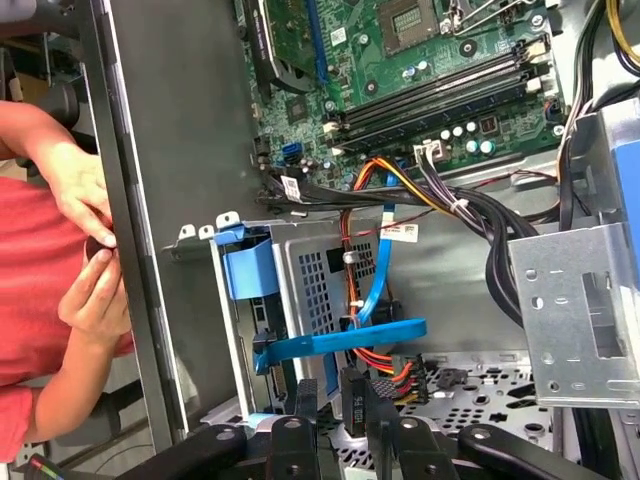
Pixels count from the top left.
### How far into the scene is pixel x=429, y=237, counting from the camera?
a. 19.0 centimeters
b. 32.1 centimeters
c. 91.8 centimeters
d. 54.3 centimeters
b.

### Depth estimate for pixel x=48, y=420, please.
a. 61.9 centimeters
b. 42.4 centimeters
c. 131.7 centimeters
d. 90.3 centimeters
a.

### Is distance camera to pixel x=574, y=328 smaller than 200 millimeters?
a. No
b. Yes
b.

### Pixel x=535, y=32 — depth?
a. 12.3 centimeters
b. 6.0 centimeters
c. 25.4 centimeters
c.

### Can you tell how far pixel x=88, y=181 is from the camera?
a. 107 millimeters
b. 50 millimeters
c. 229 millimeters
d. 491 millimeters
d.

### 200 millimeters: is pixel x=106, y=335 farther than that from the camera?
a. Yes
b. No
a.

